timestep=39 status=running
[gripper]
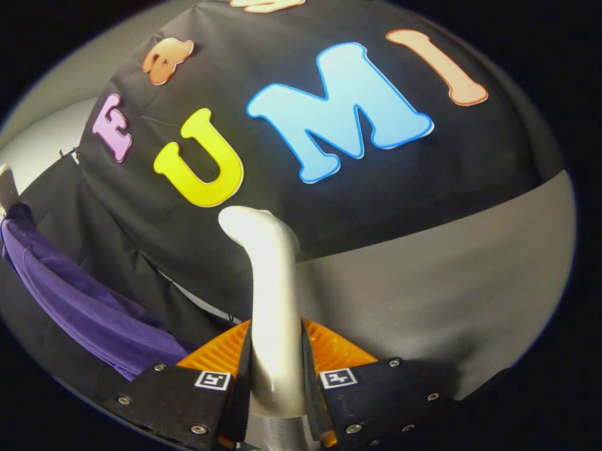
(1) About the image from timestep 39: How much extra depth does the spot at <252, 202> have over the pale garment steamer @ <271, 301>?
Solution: 0.46 m
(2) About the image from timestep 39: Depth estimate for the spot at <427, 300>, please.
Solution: 0.15 m
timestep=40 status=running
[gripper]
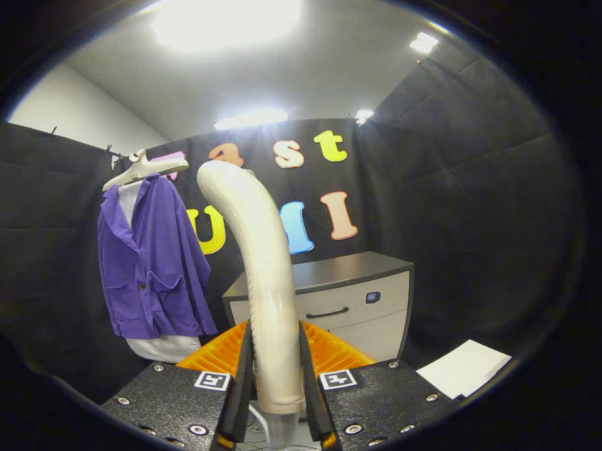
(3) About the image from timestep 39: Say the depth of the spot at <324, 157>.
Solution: 0.45 m
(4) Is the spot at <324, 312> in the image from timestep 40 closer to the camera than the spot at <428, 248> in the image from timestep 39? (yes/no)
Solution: no
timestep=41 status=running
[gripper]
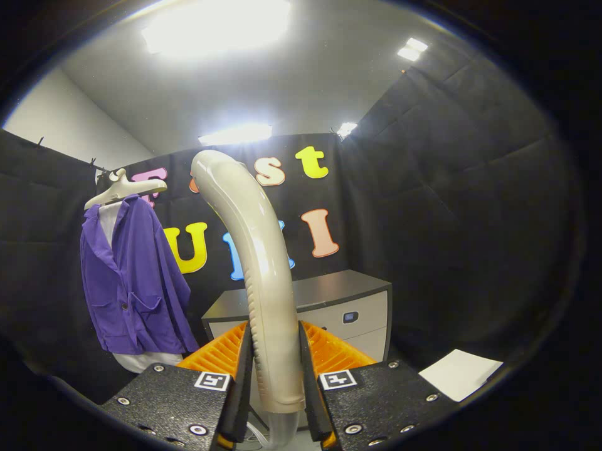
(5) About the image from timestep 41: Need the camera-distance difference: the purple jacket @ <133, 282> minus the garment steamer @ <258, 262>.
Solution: 0.28 m
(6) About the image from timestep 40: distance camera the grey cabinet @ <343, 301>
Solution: 0.48 m
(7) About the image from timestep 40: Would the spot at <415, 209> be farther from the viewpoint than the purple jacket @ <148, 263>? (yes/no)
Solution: yes
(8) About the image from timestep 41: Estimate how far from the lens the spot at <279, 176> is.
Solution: 1.18 m
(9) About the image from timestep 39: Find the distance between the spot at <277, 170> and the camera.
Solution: 0.50 m
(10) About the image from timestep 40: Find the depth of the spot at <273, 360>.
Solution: 0.09 m
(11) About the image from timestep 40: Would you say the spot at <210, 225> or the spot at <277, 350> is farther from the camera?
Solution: the spot at <210, 225>
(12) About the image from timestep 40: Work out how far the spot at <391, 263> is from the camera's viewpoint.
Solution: 0.57 m
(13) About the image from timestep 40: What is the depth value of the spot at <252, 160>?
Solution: 1.16 m
